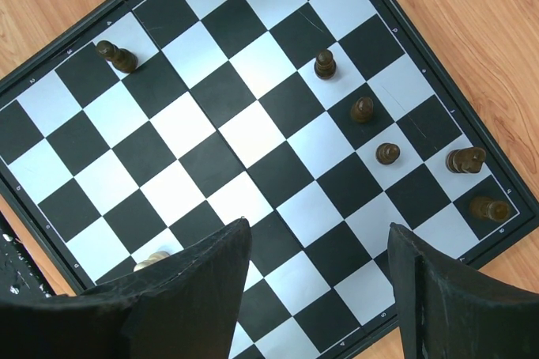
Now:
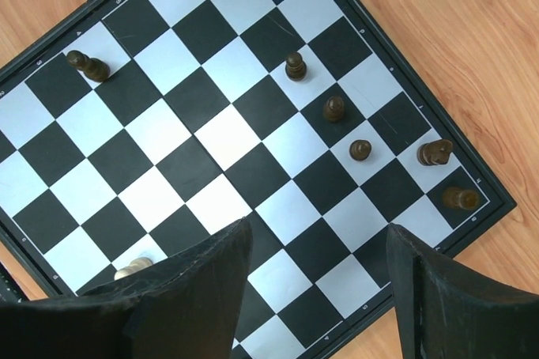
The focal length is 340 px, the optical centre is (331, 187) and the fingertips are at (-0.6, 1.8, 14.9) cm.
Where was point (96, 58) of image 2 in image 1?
[124, 49]
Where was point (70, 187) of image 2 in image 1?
[94, 177]
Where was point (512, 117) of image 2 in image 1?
out of view
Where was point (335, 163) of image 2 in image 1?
[360, 165]
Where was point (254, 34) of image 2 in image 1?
[283, 29]
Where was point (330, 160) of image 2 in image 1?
[356, 162]
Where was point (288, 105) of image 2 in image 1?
[315, 104]
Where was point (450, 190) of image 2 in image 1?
[478, 200]
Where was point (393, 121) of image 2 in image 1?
[423, 125]
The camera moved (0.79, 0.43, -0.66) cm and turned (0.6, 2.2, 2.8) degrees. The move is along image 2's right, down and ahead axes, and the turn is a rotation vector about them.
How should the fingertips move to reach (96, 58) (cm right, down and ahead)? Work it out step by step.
Same point in image 1: (124, 49)
Lens distortion: small
Without the rotation = (124, 49) rotated by (-0.6, -2.2, -2.8) degrees = (100, 61)
Disparity in x = 100 - 96 = 4 px, too small to triangulate
Estimated depth ≈ 23.8 cm
Right of the camera ≈ -16.7 cm
Down from the camera ≈ -9.1 cm
Offset = (right, down, depth) - fingertips = (-16.7, -9.1, 23.8) - (-0.6, 1.8, 14.9) = (-16.1, -10.9, 8.9) cm
Between the fingers? no
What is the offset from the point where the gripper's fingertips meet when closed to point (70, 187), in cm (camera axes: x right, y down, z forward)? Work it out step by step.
Same point in image 1: (94, 177)
Lens distortion: small
Without the rotation = (94, 177) rotated by (-0.6, -2.2, -2.8) degrees = (74, 193)
Disparity in y = 193 - 187 = 6 px, too small to triangulate
Estimated depth ≈ 24.7 cm
Right of the camera ≈ -19.2 cm
Down from the camera ≈ 0.0 cm
Offset = (right, down, depth) - fingertips = (-19.2, 0.0, 24.7) - (-0.6, 1.8, 14.9) = (-18.6, -1.8, 9.8) cm
Between the fingers? no
